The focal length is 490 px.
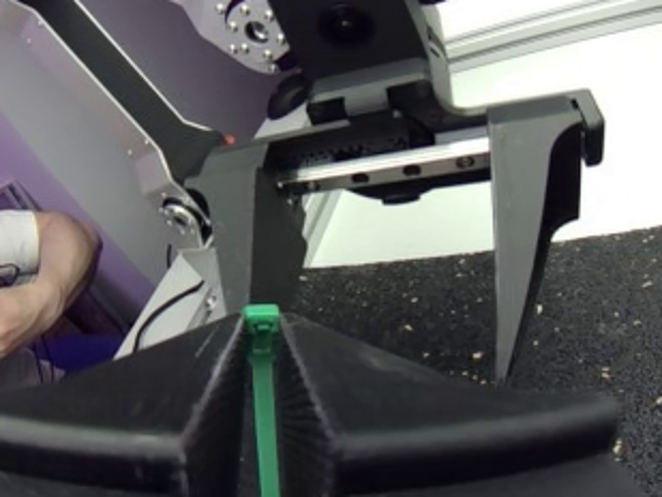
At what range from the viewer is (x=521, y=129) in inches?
5.40

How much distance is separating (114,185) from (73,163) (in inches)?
6.01

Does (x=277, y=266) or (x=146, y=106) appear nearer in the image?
(x=277, y=266)

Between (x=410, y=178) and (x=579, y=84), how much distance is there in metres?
0.42

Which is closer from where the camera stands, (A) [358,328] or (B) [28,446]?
(B) [28,446]

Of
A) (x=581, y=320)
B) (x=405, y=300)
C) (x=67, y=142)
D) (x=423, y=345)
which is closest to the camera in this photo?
(x=581, y=320)

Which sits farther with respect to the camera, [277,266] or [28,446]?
[277,266]

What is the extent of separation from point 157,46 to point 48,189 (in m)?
0.64

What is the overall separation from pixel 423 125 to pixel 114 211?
4.561 feet

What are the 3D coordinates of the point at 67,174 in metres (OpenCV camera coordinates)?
(-0.752, -0.202, 1.240)

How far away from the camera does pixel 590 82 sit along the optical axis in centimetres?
47.1

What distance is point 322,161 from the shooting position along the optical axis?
7.13 inches

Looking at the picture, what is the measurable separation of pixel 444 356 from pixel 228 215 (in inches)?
8.57

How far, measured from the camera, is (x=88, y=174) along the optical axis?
4.258 feet

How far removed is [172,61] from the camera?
61.56 inches

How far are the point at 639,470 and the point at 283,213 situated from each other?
9.23 inches

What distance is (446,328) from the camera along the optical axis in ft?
1.14

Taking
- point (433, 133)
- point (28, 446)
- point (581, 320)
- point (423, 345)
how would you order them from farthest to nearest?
point (423, 345)
point (581, 320)
point (433, 133)
point (28, 446)

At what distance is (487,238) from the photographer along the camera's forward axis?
394mm

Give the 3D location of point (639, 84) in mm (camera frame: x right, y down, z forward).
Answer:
(337, -161, 425)

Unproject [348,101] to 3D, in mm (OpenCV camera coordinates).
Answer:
(7, -50, 163)

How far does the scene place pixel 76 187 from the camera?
1.26 m

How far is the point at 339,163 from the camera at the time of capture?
0.591ft
